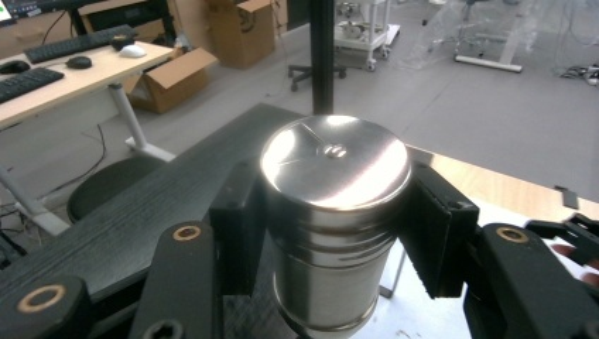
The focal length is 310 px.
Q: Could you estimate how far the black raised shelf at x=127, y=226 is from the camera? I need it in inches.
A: 8.7
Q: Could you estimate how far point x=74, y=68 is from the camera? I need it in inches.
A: 45.0
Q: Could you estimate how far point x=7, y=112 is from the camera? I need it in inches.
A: 35.5
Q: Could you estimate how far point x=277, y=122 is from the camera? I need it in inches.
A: 12.6
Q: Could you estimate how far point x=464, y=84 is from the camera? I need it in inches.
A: 91.1
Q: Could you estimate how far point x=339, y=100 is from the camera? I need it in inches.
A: 86.4
